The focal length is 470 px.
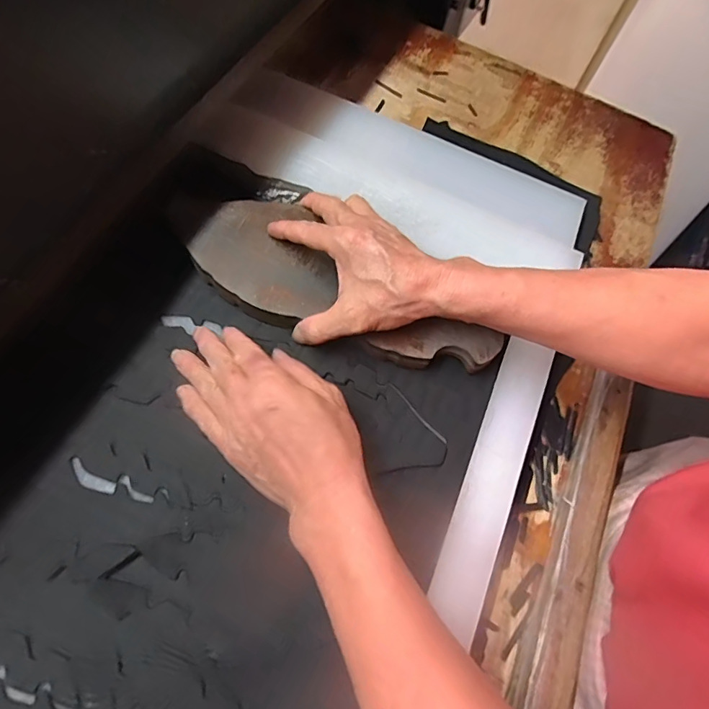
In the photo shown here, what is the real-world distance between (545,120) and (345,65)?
0.912 feet

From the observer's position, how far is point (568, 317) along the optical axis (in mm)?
331

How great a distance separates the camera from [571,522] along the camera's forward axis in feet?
1.249

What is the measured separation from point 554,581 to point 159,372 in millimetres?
346

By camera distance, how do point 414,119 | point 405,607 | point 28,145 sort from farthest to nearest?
point 414,119, point 28,145, point 405,607

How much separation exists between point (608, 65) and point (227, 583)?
1.793 m

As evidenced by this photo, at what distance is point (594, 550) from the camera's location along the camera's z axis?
0.372m

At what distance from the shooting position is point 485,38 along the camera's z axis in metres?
1.481

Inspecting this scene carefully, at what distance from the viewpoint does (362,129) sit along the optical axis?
1.741 ft

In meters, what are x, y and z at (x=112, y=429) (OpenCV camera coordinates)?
(-0.179, 0.056, 0.345)

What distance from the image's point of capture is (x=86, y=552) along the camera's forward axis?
306 mm

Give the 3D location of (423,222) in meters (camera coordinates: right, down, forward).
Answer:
(0.072, -0.138, 0.488)

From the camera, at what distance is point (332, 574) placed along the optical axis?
276 millimetres

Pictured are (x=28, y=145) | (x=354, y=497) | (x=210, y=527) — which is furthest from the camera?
(x=28, y=145)

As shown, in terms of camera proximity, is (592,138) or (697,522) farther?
(592,138)

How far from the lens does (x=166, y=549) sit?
0.312 meters

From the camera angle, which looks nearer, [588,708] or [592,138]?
[588,708]

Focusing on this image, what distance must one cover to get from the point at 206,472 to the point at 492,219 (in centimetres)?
37.2

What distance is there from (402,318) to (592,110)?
49.8 centimetres

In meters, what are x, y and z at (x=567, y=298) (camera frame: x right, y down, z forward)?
(0.150, -0.039, 0.329)

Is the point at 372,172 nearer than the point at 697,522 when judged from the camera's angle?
No

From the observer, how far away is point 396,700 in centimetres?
23.9

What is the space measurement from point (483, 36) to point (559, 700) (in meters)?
1.719
